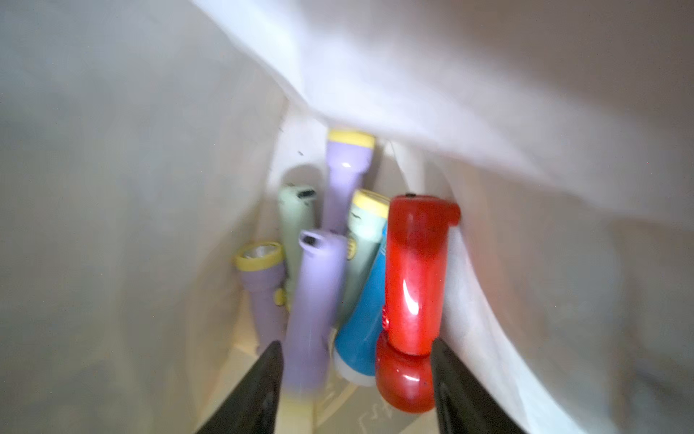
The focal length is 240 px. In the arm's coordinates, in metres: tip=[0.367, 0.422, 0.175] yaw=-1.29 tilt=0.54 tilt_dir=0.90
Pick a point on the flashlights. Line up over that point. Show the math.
Flashlights: pixel (413, 281)
Spot straight below the gripper: (385, 292)
Offset right in the picture ≈ 0.021 m
Offset up in the picture ≈ 0.017 m
Picture right, in the arm's axes = (cos(yaw), sin(yaw)) = (cos(-1.29), sin(-1.29)) = (0.277, -0.961)
Picture up, in the arm's axes = (-sin(yaw), cos(yaw)) = (0.961, 0.277)
Move = offset right * picture right + offset up * picture up = 0.021 * (0.277, -0.961) + 0.017 * (0.961, 0.277) = (0.022, -0.015) m
Target = tip + move = (0.367, 0.422) + (0.022, -0.015) = (0.389, 0.407) m
Length of the move = sqrt(0.022^2 + (-0.015)^2) = 0.027 m
Lined up before the move (within 0.02 m)? 0.027 >= 0.02, so no
